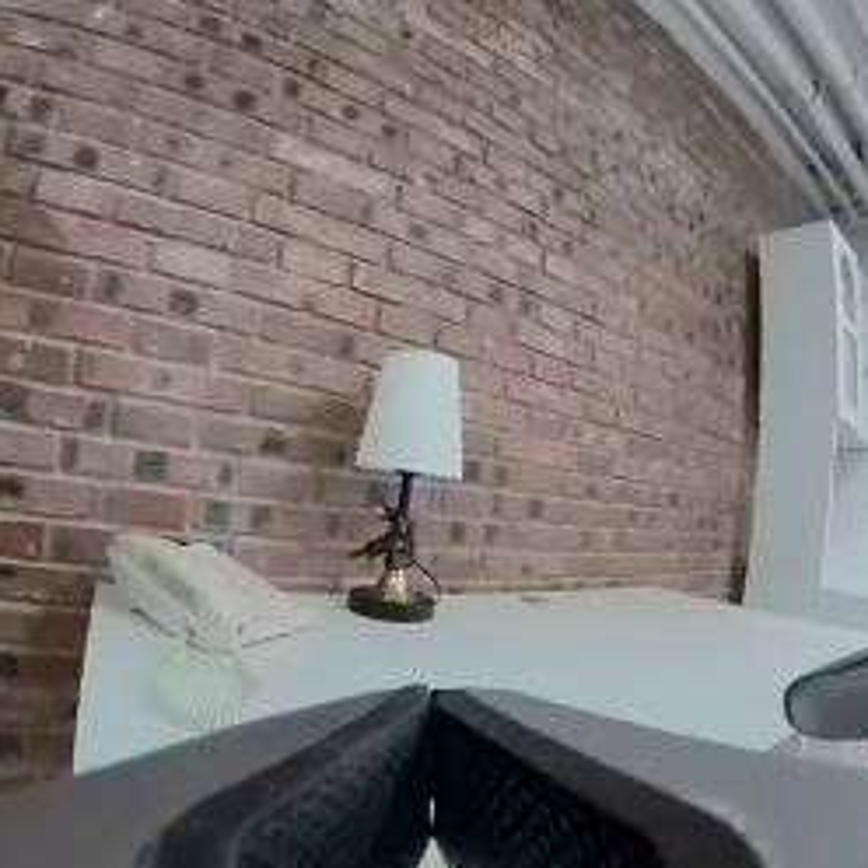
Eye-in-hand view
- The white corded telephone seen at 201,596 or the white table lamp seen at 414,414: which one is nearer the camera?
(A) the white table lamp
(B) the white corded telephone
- B
